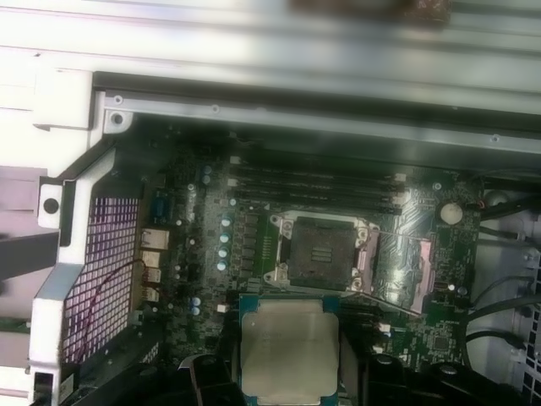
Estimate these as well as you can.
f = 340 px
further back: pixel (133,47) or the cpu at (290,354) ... pixel (133,47)
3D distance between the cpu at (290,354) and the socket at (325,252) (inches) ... 6.8
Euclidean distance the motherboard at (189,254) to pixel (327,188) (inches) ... 5.7
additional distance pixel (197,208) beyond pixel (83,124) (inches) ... 6.0
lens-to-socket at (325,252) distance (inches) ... 12.4
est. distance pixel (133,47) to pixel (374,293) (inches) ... 13.4
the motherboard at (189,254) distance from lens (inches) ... 12.7
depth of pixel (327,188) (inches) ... 12.3
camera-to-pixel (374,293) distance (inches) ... 12.4
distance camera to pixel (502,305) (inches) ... 10.3
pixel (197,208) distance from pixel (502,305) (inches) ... 10.7
